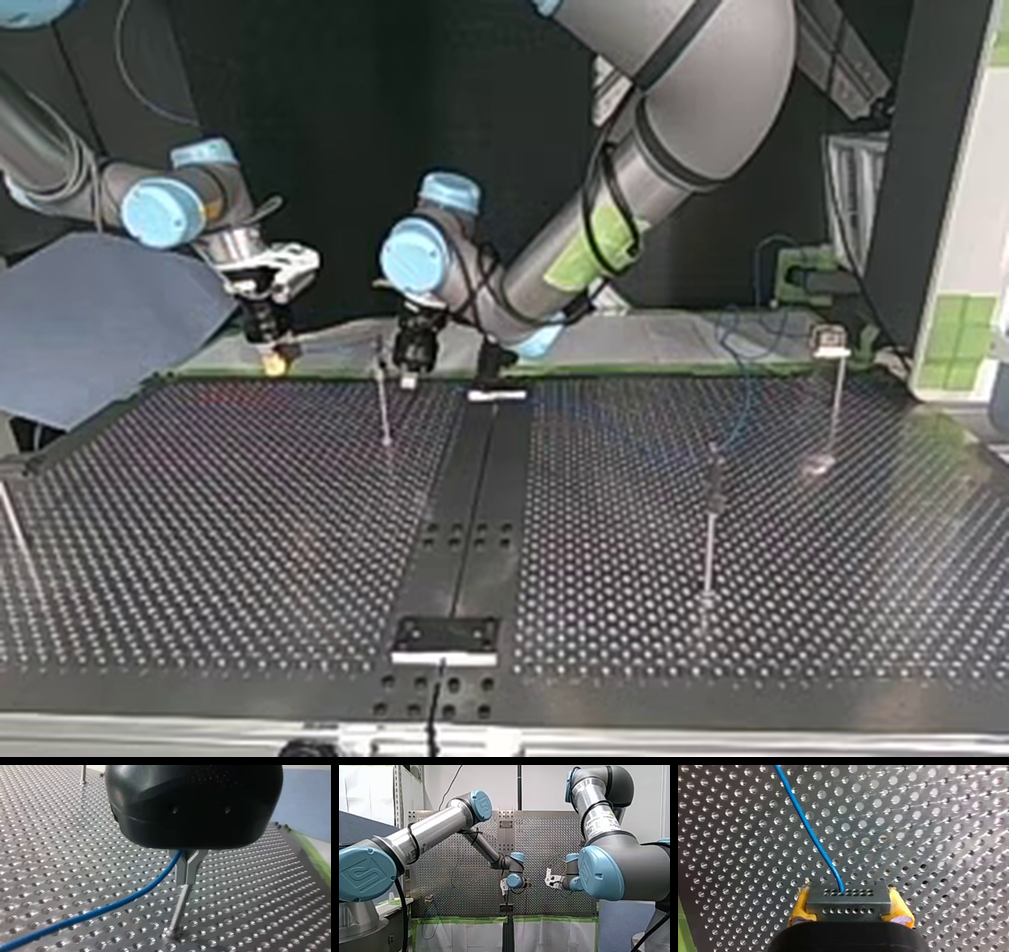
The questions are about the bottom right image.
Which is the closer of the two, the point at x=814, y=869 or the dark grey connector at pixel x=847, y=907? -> The dark grey connector at pixel x=847, y=907.
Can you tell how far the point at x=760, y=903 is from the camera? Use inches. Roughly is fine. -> About 13 in.
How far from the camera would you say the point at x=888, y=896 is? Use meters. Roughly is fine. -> About 0.12 m.
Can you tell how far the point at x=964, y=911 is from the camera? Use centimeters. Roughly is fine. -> About 28 cm.
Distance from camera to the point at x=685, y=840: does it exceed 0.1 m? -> Yes.
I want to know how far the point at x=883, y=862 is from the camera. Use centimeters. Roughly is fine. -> About 28 cm.
